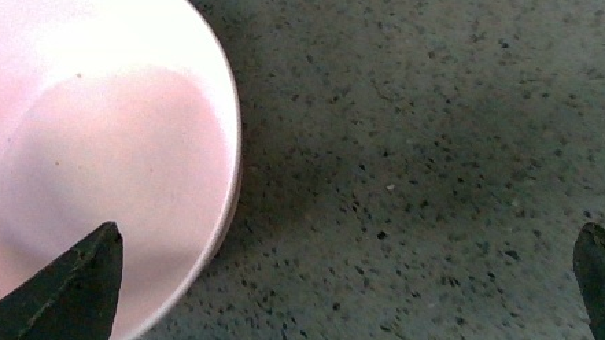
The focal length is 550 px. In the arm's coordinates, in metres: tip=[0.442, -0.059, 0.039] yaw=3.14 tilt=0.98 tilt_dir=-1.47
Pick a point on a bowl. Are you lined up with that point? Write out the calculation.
Bowl: at (61, 102)
Going straight down, the gripper lands at: (363, 293)
Gap right in the image ~ -0.107 m
Gap up in the image ~ 0.067 m
Image right, in the arm's axes = (cos(yaw), sin(yaw)) = (cos(3.14), sin(3.14)) = (-1.000, 0.002)
Image up, in the arm's axes = (-sin(yaw), cos(yaw)) = (-0.002, -1.000)
Move = gap right * image right + gap up * image up = -0.107 * (-1.000, 0.002) + 0.067 * (-0.002, -1.000) = (0.107, -0.067) m
Target = tip + move = (0.442, -0.059) + (0.107, -0.067) = (0.549, -0.126) m
Length of the move = sqrt(0.107**2 + (-0.067)**2) = 0.126 m
Lined up (within 0.02 m)? 0.126 >= 0.02, so no
